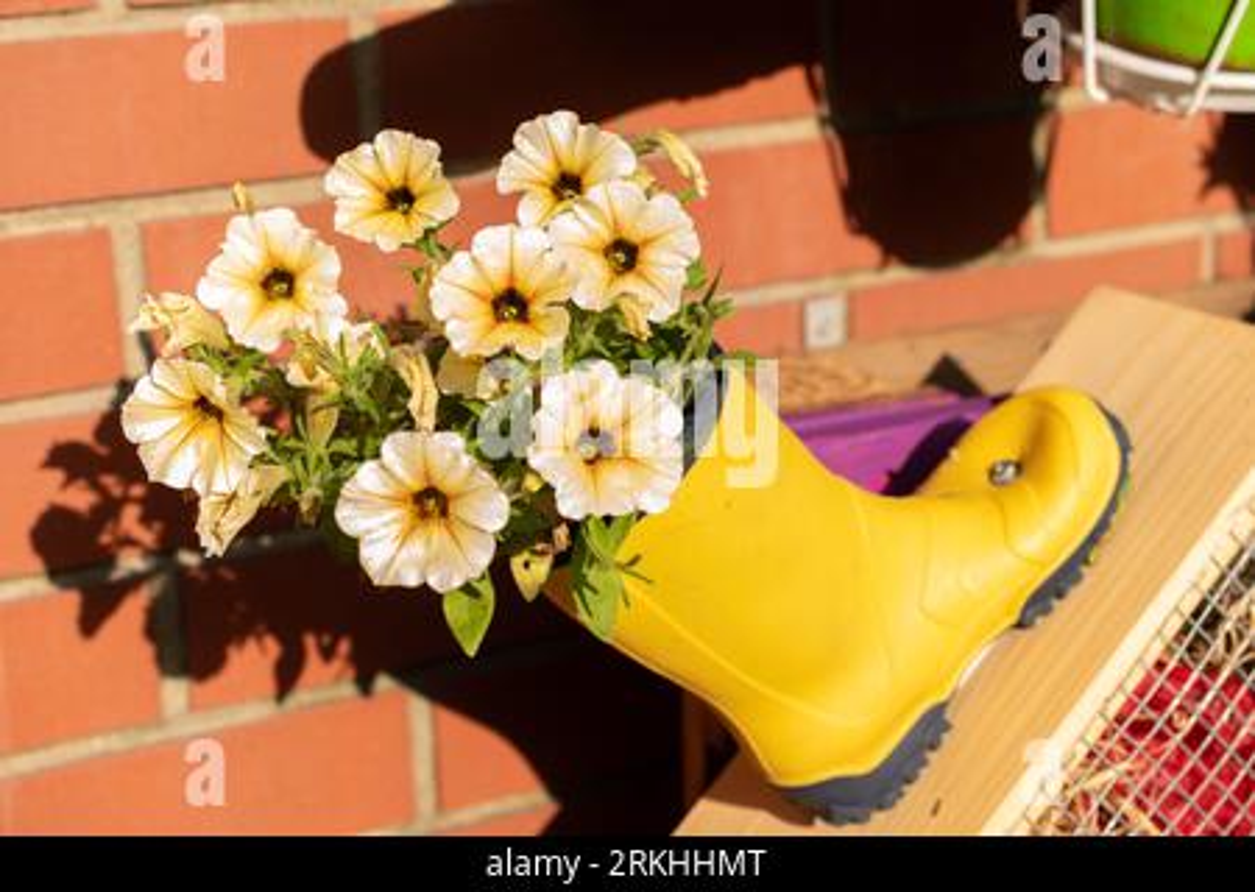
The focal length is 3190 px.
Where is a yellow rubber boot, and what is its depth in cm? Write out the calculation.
Location: (863, 586)
Endpoints: (667, 675), (1125, 458)
Size in pixels = sqrt((1125 - 667)^2 + (675 - 458)^2) = 507 px
True size ≈ 20.9 cm
Depth = focal length * true size / size in pixels = 3190 * 20.9 / 507 = 131.5 cm
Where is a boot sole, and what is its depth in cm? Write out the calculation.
Location: (935, 723)
Endpoints: (832, 823), (1130, 441)
Size in pixels = sqrt((1130 - 832)^2 + (823 - 441)^2) = 484 px
True size ≈ 20.2 cm
Depth = focal length * true size / size in pixels = 3190 * 20.2 / 484 = 133.1 cm
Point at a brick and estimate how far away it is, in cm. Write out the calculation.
Location: (322, 628)
Endpoints: (185, 631), (570, 623)
Size in pixels = sqrt((570 - 185)^2 + (631 - 623)^2) = 385 px
True size ≈ 17.6 cm
Depth = focal length * true size / size in pixels = 3190 * 17.6 / 385 = 145.8 cm
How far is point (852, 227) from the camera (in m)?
1.51
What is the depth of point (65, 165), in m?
1.35
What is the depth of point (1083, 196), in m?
1.57
